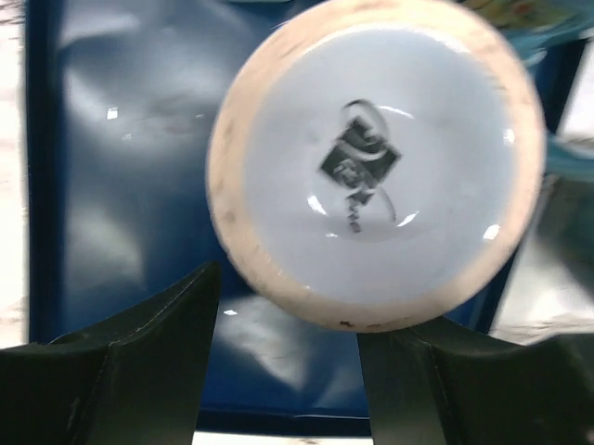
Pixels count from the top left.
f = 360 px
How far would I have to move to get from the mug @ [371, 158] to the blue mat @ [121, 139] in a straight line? 5 in
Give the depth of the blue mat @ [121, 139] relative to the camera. 6 in
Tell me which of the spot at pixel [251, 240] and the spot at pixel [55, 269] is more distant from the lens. the spot at pixel [55, 269]
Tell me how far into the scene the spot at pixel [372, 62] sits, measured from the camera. 3 in
